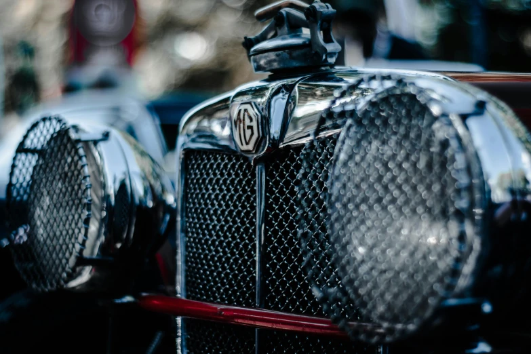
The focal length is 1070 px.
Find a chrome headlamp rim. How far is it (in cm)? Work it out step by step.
Pixel: (472, 158)
Endpoints: (405, 335), (417, 81)
Span in the image = sqrt((417 - 405)^2 + (335 - 81)^2) = 254 px
True span ≈ 20.5 cm
Depth = focal length * true span / span in the image = 1070 * 20.5 / 254 = 86.4 cm
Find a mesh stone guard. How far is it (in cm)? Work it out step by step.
Pixel: (389, 210)
Endpoints: (379, 340), (397, 78)
Span in the image = sqrt((397 - 379)^2 + (340 - 78)^2) = 263 px
True span ≈ 21.9 cm
Depth = focal length * true span / span in the image = 1070 * 21.9 / 263 = 89.1 cm
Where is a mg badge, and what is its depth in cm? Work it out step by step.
Pixel: (247, 127)
Endpoints: (246, 152), (247, 103)
Span in the image = sqrt((247 - 246)^2 + (152 - 103)^2) = 49 px
True span ≈ 5.0 cm
Depth = focal length * true span / span in the image = 1070 * 5.0 / 49 = 109.2 cm
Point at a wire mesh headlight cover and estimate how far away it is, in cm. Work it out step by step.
Pixel: (83, 206)
Endpoints: (70, 287), (93, 126)
Span in the image = sqrt((93 - 70)^2 + (287 - 126)^2) = 163 px
True span ≈ 17.6 cm
Depth = focal length * true span / span in the image = 1070 * 17.6 / 163 = 115.5 cm
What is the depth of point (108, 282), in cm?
115.5
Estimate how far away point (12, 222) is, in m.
1.199
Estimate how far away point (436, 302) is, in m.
0.834
